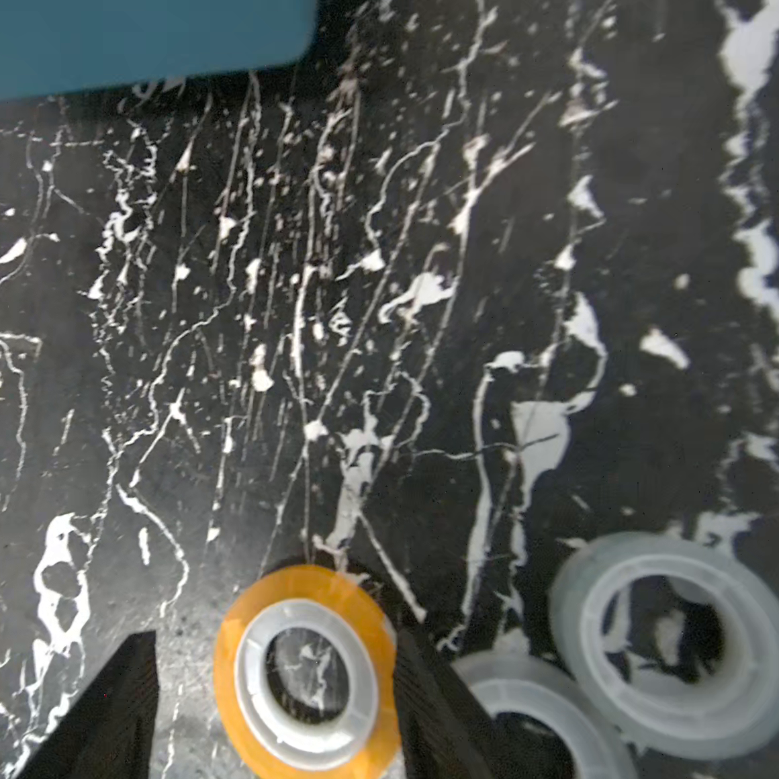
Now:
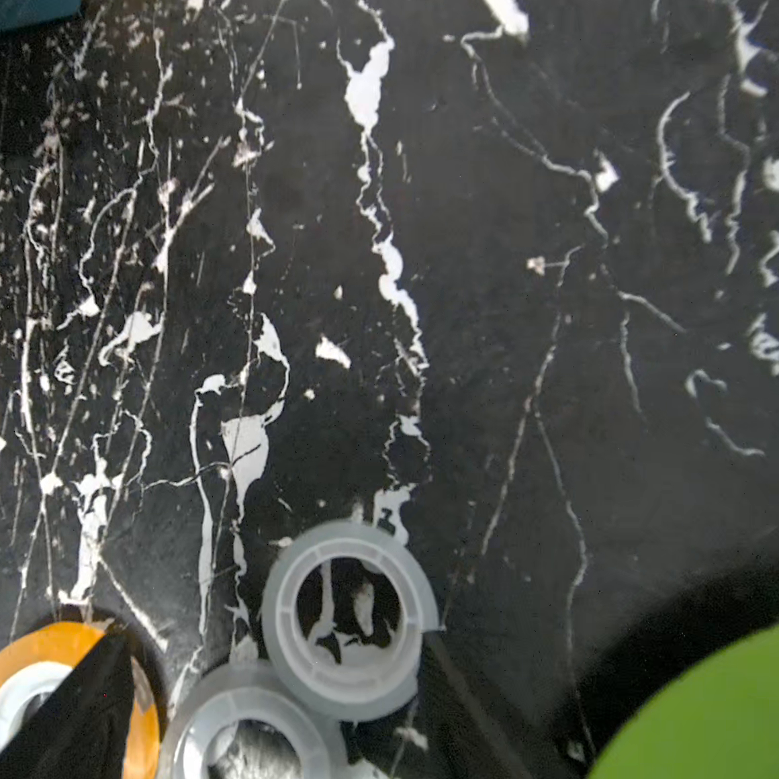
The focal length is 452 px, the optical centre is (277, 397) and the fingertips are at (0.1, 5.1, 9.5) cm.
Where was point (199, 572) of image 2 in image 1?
[469, 551]
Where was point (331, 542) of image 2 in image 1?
[659, 558]
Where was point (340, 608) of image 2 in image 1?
[636, 627]
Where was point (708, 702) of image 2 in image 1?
out of view
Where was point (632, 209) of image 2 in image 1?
out of view
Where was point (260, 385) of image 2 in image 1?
[566, 371]
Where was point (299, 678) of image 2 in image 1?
[602, 691]
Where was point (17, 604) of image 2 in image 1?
[271, 538]
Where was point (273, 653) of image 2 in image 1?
[570, 657]
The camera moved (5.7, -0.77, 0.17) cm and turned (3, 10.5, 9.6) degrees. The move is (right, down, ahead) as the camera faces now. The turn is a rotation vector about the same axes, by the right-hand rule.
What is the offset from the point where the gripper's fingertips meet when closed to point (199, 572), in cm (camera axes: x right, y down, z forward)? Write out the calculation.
Match in image 1: (469, 551)
Lens distortion: small
With the camera's turn undone = (469, 551) rotated by (-3, -10.5, -9.6) degrees = (403, 541)
Parallax in x = 403 - 199 = 204 px
Pixels from centre = 403 - 277 = 126 px
Depth = (focal length * move right - pixels from centre * move ahead) / parallax = (452 * 5.7 - 126 * 0.17) / 204 = (2576.4 - 21.42) / 204 = 2554.98 / 204 = 12.5 cm
Right of the camera ≈ -2.1 cm
Down from the camera ≈ 4.5 cm
Offset = (right, down, depth) - fingertips = (-2.1, 4.5, 12.5) - (0.1, 5.1, 9.5) = (-2.2, -0.6, 3.0) cm
Would the fingertips close on that exact spot? no
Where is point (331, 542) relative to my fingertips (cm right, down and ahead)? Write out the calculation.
Match in image 1: (659, 558)
Lens distortion: small
With the camera's turn undone = (659, 558) rotated by (-3, -10.5, -9.6) degrees = (559, 510)
Parallax in x = 559 - 331 = 228 px
Pixels from centre = 559 - 277 = 282 px
Depth = (focal length * move right - pixels from centre * move ahead) / parallax = (452 * 5.7 - 282 * 0.17) / 228 = (2576.4 - 47.94) / 228 = 2528.46 / 228 = 11.1 cm
Right of the camera ≈ 1.3 cm
Down from the camera ≈ 3.3 cm
Offset = (right, down, depth) - fingertips = (1.3, 3.3, 11.1) - (0.1, 5.1, 9.5) = (1.2, -1.8, 1.6) cm
Would the fingertips close on that exact spot? no
